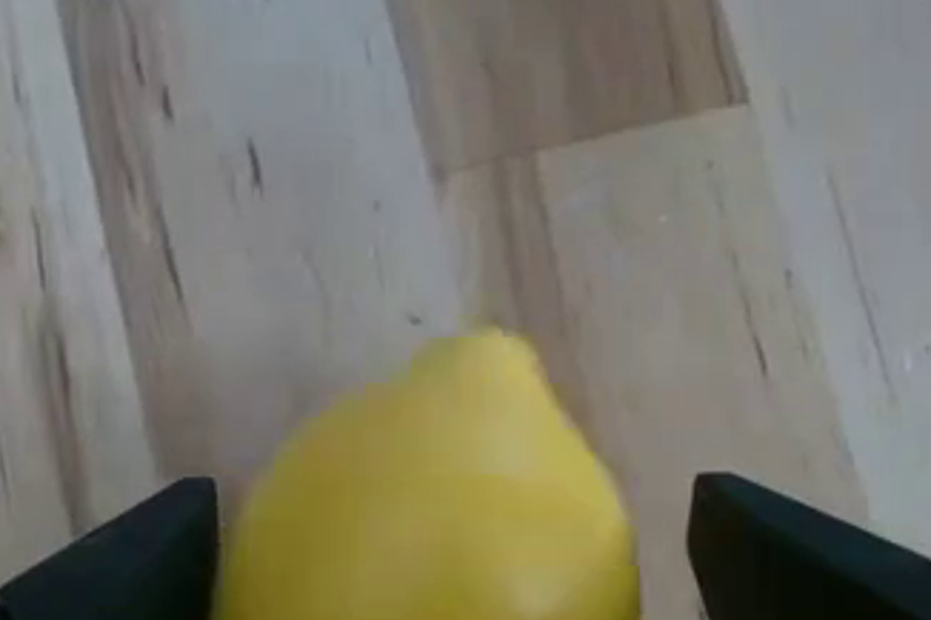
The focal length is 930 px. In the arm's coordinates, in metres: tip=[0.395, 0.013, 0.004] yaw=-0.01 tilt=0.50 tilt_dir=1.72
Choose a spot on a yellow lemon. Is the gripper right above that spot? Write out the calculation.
Yellow lemon: pixel (426, 601)
Going straight down, the gripper lands at: (473, 505)
Error right in the image ≈ -0.005 m
Error up in the image ≈ -0.008 m
Image right, in the arm's axes = (cos(yaw), sin(yaw)) = (cos(-0.01), sin(-0.01)) = (1.000, -0.010)
Image up, in the arm's axes = (-sin(yaw), cos(yaw)) = (0.010, 1.000)
Move = error right × image right + error up × image up = -0.005 × (1.000, -0.010) + (-0.008) × (0.010, 1.000) = (-0.005, -0.008) m
Goal = tip + move = (0.395, 0.013) + (-0.005, -0.008) = (0.390, 0.005) m
Length of the move = √((-0.005)² + (-0.008)²) = 0.009 m
Lined up (within 0.02 m)? 0.009 < 0.02, so yes
